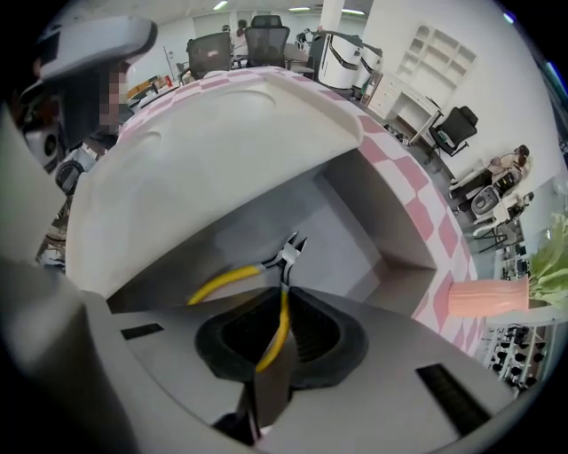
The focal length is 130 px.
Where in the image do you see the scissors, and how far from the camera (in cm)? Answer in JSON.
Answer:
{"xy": [287, 252], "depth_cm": 11.8}

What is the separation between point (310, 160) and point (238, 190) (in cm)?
4.5

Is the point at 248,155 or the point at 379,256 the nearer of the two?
the point at 248,155

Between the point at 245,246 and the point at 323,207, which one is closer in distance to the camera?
the point at 245,246

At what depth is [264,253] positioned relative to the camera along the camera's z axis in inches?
4.74

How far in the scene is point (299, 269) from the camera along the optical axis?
0.387 ft

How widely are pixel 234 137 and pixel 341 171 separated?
3.99 inches

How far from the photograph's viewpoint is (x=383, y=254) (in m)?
0.12

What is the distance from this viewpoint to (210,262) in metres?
0.11

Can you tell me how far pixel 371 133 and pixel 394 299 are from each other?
11.23 inches

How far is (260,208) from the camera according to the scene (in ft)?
0.44

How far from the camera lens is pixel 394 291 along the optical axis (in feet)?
0.30

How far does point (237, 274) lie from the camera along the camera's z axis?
0.10 meters

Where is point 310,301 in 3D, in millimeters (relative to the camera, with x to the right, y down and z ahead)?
(16, 50, 79)

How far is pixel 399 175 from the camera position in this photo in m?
0.18

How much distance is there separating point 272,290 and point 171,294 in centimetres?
9.9

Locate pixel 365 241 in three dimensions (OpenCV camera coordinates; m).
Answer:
(0.086, 0.020, 0.131)

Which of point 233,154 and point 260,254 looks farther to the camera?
point 260,254
